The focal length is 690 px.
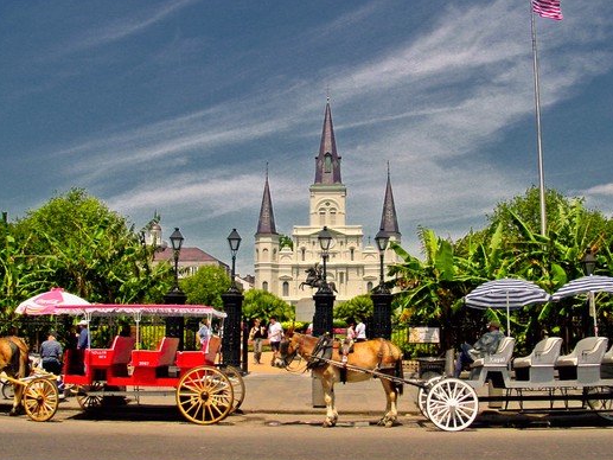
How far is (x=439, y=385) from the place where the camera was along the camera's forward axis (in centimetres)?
1107

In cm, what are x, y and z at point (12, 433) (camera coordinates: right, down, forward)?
(-463, 321, 1086)

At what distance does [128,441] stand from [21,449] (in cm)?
149

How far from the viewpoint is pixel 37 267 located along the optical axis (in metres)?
28.2

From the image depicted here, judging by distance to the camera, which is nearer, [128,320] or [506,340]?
[506,340]

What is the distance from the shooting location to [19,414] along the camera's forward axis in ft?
44.5

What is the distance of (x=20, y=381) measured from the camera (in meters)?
12.9

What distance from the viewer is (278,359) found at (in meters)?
12.3

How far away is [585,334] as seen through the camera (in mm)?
19917

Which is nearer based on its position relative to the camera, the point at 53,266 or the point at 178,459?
the point at 178,459

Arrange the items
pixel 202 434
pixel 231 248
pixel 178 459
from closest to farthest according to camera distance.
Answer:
1. pixel 178 459
2. pixel 202 434
3. pixel 231 248

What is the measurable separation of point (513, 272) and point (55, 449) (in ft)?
58.0

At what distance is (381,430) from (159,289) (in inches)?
791

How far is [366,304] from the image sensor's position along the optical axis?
58327 mm

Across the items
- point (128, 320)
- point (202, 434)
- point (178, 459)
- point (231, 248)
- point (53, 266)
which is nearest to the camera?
point (178, 459)

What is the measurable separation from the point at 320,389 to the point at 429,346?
11.6 meters

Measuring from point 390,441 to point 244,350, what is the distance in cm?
1332

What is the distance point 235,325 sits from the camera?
2300cm

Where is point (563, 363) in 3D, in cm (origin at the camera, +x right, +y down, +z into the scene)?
(428, 222, 1137)

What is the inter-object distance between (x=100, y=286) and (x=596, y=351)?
21.6 m

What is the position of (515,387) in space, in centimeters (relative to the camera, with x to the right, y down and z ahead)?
(342, 257, 1121)

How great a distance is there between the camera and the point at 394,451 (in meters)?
9.22

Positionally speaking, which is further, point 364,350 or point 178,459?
point 364,350
